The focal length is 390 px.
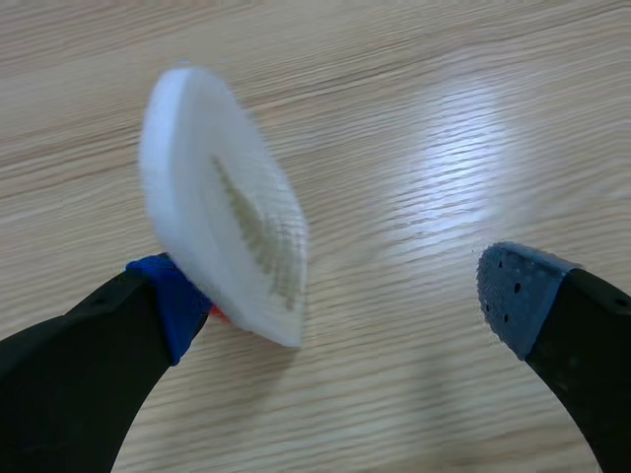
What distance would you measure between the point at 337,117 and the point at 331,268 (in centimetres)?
8.2

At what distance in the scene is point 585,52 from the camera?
0.199 m

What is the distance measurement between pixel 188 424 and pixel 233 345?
0.036m

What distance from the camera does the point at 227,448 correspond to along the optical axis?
0.154 meters

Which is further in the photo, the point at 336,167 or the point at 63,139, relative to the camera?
the point at 63,139

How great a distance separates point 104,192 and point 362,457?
179mm

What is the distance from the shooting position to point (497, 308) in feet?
0.366

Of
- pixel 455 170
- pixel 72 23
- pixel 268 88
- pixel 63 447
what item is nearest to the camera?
pixel 63 447

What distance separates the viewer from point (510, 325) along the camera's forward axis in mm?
105

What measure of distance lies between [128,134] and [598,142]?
0.242 m

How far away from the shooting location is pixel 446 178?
0.602ft

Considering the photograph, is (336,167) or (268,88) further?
(268,88)

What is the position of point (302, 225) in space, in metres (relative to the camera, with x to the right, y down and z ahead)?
(-0.008, -0.009, 0.184)

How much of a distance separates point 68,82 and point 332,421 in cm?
24.7

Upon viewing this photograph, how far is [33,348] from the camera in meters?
0.062

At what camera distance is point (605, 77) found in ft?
0.631

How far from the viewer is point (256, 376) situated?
16.2 centimetres

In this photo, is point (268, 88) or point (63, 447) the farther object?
point (268, 88)

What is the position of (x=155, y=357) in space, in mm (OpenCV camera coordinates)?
(-40, 28, 95)

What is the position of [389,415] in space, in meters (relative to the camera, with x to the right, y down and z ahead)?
(0.028, 0.067, 0.151)

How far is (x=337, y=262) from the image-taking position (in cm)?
17.6

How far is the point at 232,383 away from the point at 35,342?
0.356 ft

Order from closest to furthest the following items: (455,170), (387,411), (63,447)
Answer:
(63,447) → (387,411) → (455,170)
